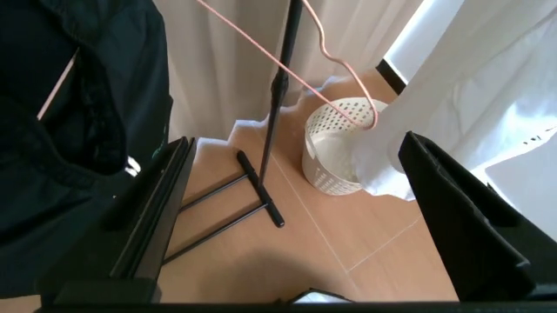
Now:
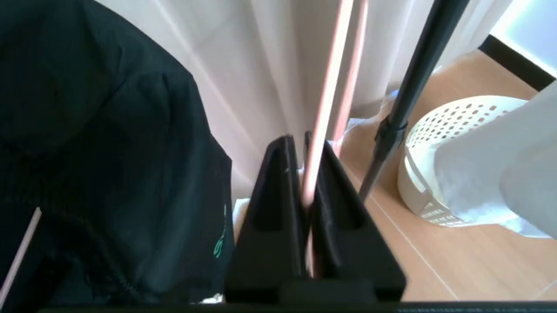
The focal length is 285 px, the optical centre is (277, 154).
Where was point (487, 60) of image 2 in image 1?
[380, 78]
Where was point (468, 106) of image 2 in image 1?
[356, 104]
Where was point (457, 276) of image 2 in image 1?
[333, 232]
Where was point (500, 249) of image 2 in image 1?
[366, 215]
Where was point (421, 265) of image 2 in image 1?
[310, 223]
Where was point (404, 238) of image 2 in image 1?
[300, 203]
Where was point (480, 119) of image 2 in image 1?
[364, 116]
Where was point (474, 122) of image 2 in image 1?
[360, 118]
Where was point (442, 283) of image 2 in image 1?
[322, 237]
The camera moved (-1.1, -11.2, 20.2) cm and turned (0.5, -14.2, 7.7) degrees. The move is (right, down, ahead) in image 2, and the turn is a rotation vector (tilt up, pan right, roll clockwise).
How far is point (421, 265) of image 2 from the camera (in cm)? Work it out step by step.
Same point in image 1: (310, 223)
Lens distortion: small
Without the rotation = (310, 223) rotated by (-0.5, 14.2, -7.7) degrees = (395, 220)
Shift in y = 220 - 265 = -45 px
Pixels from centre = 220 - 154 = 66 px
Depth = (focal length * move down - pixels from centre * move ahead) / shift = (285 * (-11.2) - 66 * 20.2) / (-45) = (-3192 - 1333.2) / (-45) = -4525.2 / (-45) = 100.6 cm
